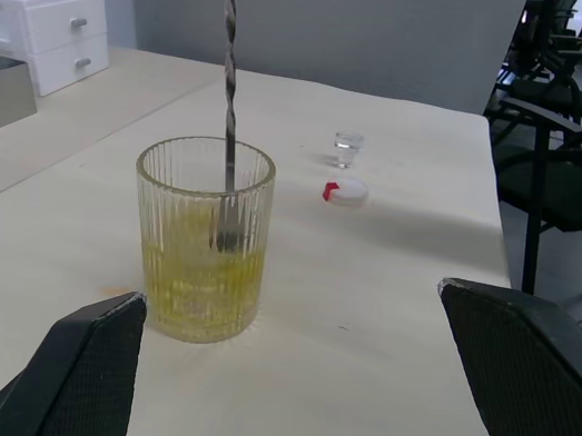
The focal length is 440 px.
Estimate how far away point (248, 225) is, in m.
0.217
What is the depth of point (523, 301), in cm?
7.7
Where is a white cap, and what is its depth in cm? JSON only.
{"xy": [346, 190], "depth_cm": 39.5}
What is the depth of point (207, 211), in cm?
20.5
